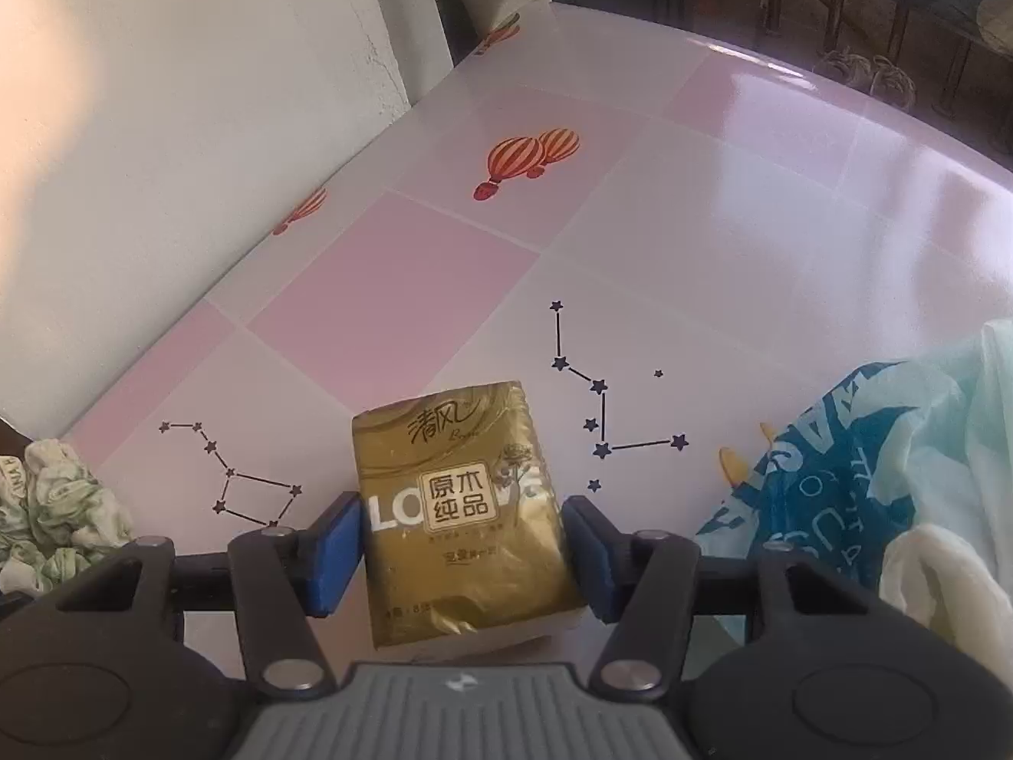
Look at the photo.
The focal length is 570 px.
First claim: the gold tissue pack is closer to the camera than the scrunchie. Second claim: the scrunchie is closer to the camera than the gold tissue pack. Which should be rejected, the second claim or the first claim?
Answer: the second claim
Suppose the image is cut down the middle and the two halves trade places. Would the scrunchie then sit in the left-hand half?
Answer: no
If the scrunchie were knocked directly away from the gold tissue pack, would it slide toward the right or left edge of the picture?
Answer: left
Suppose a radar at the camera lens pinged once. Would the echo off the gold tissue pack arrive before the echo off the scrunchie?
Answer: yes
